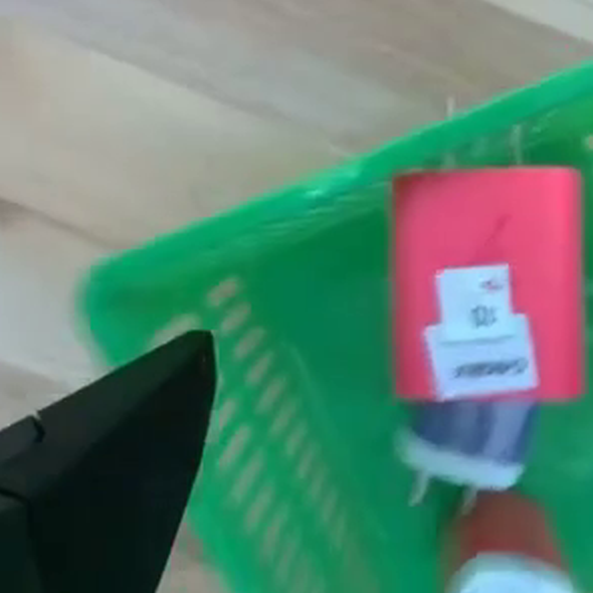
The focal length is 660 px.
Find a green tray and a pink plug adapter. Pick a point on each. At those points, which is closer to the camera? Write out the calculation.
Green tray: at (270, 276), depth ≈ 17.1 cm
Pink plug adapter: at (489, 296), depth ≈ 10.8 cm
Depths: 10.8 < 17.1
Answer: pink plug adapter
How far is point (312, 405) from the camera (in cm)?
18.0
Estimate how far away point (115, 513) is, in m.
0.074
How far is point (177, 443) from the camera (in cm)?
9.1
